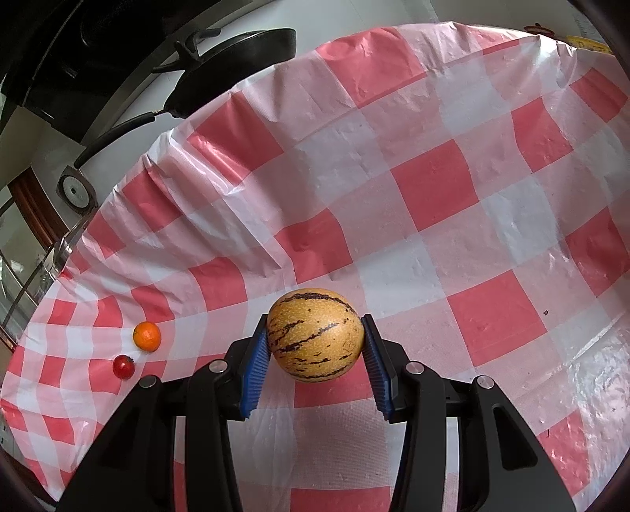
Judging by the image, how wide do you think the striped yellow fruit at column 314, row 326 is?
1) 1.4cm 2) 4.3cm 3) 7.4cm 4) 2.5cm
2)
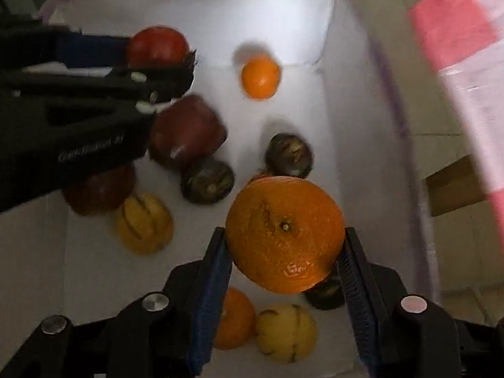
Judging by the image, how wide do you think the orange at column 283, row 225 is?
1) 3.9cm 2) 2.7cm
1)
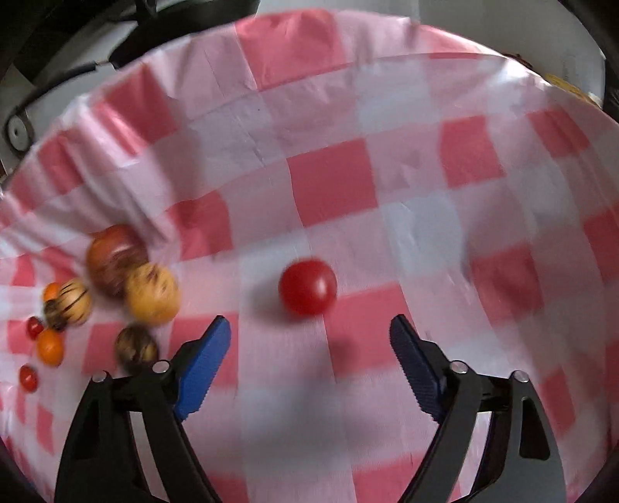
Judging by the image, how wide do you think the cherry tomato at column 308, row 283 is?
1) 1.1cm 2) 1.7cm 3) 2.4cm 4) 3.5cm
4)
